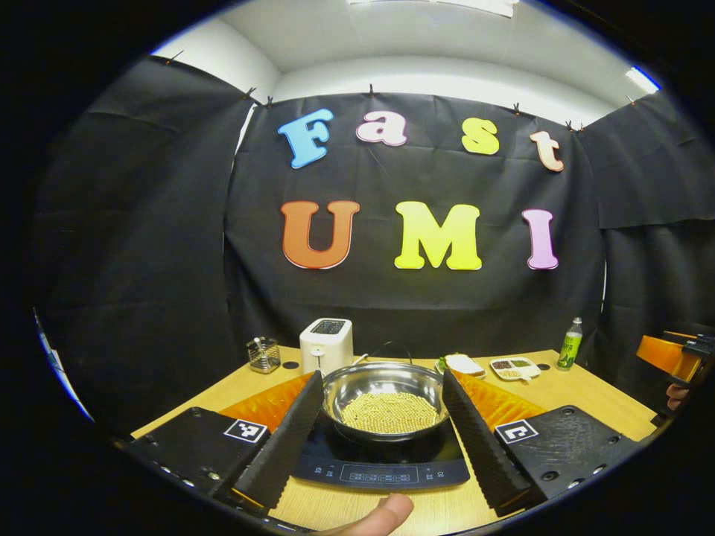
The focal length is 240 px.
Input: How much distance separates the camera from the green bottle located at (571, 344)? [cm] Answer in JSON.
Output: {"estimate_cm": 48.6}
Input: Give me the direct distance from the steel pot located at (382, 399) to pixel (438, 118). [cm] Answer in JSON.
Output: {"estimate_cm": 135.6}
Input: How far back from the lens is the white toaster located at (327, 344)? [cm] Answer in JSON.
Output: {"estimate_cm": 59.6}
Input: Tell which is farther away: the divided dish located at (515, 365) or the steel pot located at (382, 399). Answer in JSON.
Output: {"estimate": "divided dish"}
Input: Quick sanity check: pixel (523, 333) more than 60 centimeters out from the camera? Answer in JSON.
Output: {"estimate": true}
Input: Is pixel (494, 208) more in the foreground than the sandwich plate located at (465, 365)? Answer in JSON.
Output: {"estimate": false}
